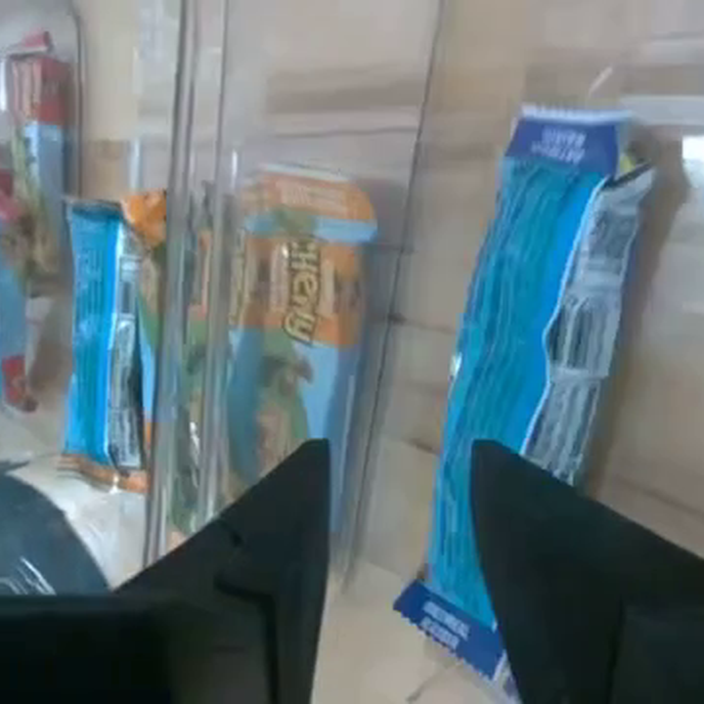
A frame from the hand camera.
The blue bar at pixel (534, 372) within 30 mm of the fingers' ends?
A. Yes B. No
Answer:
B. No
